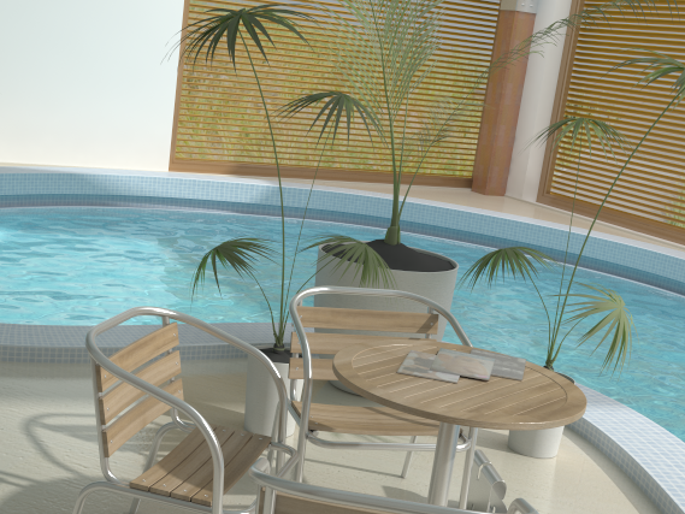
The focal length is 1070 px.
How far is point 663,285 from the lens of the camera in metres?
10.1

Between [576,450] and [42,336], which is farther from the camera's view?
[42,336]

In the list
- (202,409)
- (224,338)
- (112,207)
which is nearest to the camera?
(224,338)

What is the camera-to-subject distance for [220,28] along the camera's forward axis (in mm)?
3858

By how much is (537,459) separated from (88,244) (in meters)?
5.17

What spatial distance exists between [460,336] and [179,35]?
27.0 ft

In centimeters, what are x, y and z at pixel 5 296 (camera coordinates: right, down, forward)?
(-218, 26, 679)

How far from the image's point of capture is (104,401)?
9.21 ft

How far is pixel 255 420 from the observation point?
4287mm

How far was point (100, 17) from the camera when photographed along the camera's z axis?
425 inches

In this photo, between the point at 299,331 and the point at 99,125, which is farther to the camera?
the point at 99,125

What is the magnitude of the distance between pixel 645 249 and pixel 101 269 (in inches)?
201

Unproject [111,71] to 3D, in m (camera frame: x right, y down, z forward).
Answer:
(-2.38, -1.91, 10.97)

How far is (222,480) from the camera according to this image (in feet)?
8.93

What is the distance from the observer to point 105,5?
1078 cm

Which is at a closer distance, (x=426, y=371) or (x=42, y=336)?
(x=426, y=371)

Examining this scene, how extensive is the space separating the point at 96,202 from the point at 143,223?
0.84m

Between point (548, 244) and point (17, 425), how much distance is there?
7481 millimetres

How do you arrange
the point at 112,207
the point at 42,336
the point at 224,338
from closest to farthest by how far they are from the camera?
the point at 224,338 < the point at 42,336 < the point at 112,207

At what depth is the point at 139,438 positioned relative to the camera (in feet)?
13.4

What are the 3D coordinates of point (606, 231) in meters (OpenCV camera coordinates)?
(2.77, -0.26, 11.45)

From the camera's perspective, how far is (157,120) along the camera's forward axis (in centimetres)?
1133

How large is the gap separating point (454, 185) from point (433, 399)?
10.9 metres
